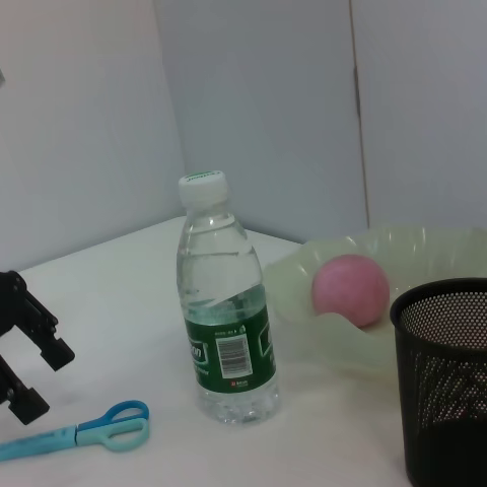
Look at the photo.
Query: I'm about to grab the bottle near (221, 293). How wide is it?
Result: My estimate is 5.8 centimeters.
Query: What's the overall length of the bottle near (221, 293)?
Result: Around 18.0 centimeters long.
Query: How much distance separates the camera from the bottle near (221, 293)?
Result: About 40.9 centimeters from the camera.
